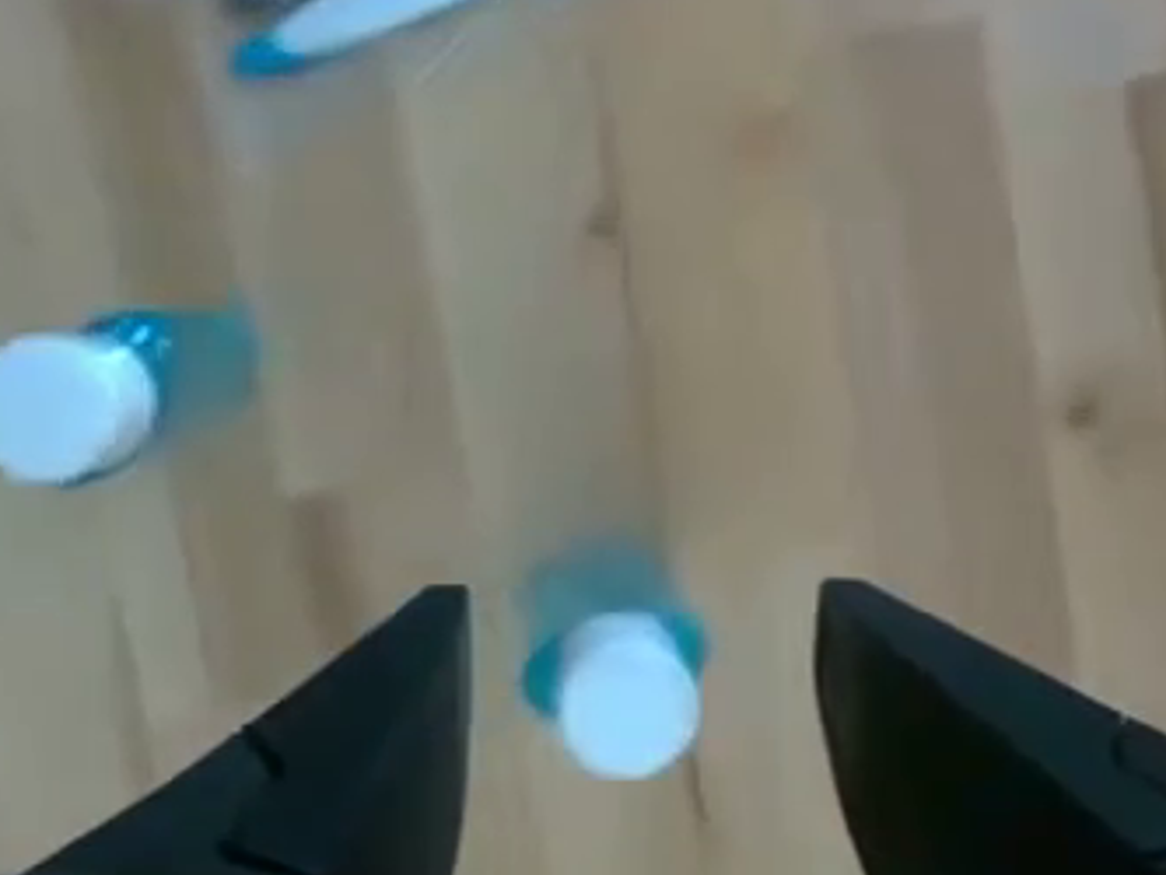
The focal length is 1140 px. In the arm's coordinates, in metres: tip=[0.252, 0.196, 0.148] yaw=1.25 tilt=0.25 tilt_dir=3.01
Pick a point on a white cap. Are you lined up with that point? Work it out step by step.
White cap: at (625, 687)
Going straight down, the gripper lands at: (634, 452)
Error right in the picture ≈ -0.003 m
Error up in the picture ≈ -0.027 m
Picture right, in the arm's axes = (cos(yaw), sin(yaw)) = (cos(1.25), sin(1.25)) = (0.315, 0.949)
Picture up, in the arm's axes = (-sin(yaw), cos(yaw)) = (-0.949, 0.315)
Move = error right × picture right + error up × picture up = -0.003 × (0.315, 0.949) + (-0.027) × (-0.949, 0.315) = (0.025, -0.011) m
New position = tip + move = (0.252, 0.196) + (0.025, -0.011) = (0.277, 0.185) m
Distance to move = √(0.025² + (-0.011)²) = 0.027 m
Lined up (within 0.02 m)? 0.027 ≥ 0.02, so no
